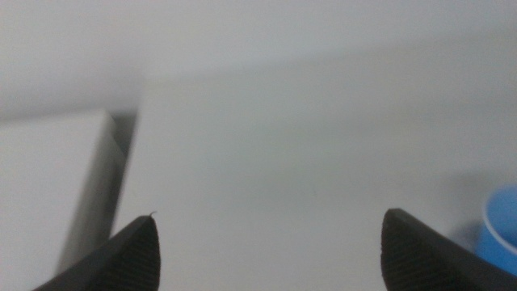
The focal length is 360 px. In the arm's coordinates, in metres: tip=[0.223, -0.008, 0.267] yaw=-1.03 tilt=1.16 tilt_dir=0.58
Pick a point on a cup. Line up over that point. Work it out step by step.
Cup: pixel (496, 249)
Going straight down, the gripper lands: below the picture
Error right in the picture ≈ 0.160 m
Error up in the picture ≈ 0.074 m
Picture right, in the arm's axes = (cos(yaw), sin(yaw)) = (cos(-1.03), sin(-1.03)) = (0.515, -0.857)
Picture up, in the arm's axes = (-sin(yaw), cos(yaw)) = (0.857, 0.515)
Move = error right × picture right + error up × picture up = 0.160 × (0.515, -0.857) + 0.074 × (0.857, 0.515) = (0.146, -0.099) m
Goal = tip + move = (0.223, -0.008) + (0.146, -0.099) = (0.369, -0.107) m
Length of the move = √(0.146² + (-0.099)²) = 0.176 m
Lined up already (within 0.02 m)? 0.176 ≥ 0.02, so no
